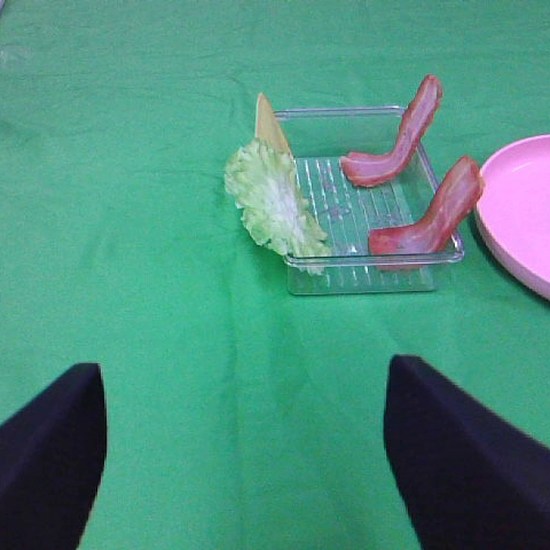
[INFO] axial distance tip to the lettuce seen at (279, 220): 31 centimeters
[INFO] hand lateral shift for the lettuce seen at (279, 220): 3 centimeters to the right
